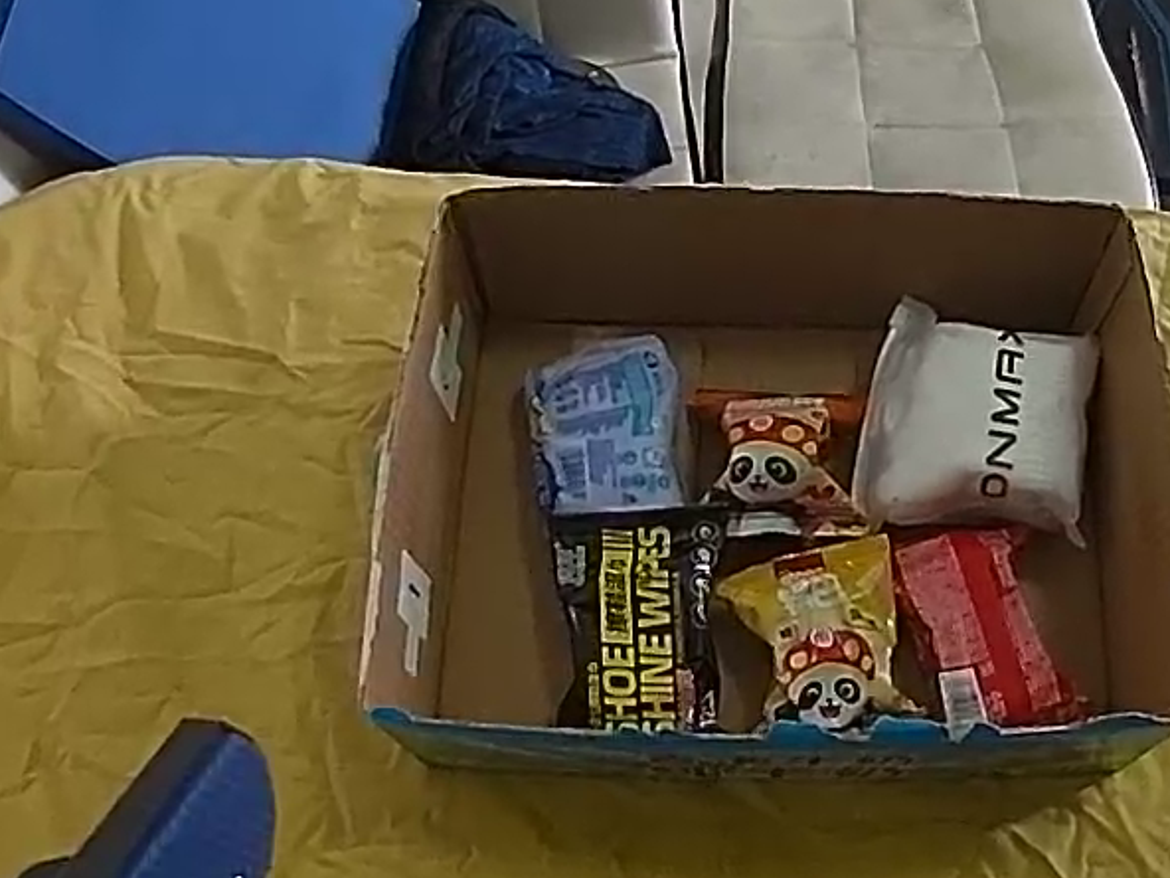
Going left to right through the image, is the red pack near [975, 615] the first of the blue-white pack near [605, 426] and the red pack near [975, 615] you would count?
no

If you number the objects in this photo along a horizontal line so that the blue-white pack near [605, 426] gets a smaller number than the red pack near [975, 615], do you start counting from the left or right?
left

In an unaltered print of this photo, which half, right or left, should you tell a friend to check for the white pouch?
right

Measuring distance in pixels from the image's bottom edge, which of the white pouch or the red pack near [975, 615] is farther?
the white pouch

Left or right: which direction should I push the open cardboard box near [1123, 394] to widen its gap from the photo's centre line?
right

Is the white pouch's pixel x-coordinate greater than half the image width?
yes

